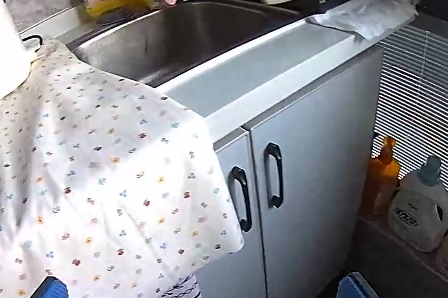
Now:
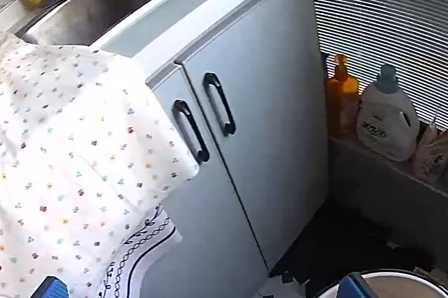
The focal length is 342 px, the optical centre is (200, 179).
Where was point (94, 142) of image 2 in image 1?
[147, 202]
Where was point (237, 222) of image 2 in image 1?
[255, 284]
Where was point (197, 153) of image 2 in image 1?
[241, 222]
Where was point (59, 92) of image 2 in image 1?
[115, 136]
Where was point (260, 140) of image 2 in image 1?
[299, 214]
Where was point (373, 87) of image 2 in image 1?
[415, 175]
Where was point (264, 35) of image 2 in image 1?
[330, 111]
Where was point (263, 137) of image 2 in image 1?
[302, 211]
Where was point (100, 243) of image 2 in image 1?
out of view
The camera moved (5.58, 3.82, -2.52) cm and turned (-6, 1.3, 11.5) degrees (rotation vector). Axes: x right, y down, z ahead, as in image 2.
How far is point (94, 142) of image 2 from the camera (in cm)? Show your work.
Match in image 1: (147, 202)
Lens distortion: too large to triangulate
Depth: about 34.9 cm
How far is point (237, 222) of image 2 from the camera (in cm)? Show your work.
Match in image 1: (255, 284)
Lens distortion: too large to triangulate
Depth: about 71.1 cm
